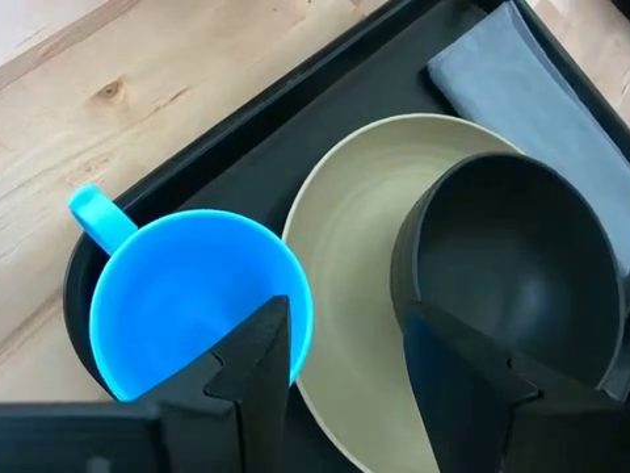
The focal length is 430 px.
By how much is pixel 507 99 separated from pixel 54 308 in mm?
384

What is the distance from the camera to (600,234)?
286 mm

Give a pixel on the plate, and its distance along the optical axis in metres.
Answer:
(344, 184), 0.292 metres

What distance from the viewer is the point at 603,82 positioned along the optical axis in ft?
1.489

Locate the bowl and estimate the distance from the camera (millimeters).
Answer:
[516, 263], 333 millimeters

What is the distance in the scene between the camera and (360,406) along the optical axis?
0.900ft

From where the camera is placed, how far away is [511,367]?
0.069 metres

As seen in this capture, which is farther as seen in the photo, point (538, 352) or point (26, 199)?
point (538, 352)

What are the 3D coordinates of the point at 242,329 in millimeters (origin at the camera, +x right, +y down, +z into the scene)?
(-15, 19, 85)

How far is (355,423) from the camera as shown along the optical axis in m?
0.269

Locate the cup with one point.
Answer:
(194, 309)

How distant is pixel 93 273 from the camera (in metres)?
0.237

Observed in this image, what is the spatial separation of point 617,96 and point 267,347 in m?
0.534

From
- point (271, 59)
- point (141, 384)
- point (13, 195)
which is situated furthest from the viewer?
point (271, 59)

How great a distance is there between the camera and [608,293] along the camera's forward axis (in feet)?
0.922

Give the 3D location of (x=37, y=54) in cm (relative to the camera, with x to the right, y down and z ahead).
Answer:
(-17.7, -11.6, 26.7)

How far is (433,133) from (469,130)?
0.030 meters

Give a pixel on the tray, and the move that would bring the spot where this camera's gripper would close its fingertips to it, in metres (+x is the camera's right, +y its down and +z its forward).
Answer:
[319,79], offset (-0.005, -0.138, 0.210)

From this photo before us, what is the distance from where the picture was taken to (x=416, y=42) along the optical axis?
1.225 feet

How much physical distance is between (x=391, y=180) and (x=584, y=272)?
0.149m

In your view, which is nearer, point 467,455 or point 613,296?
point 467,455
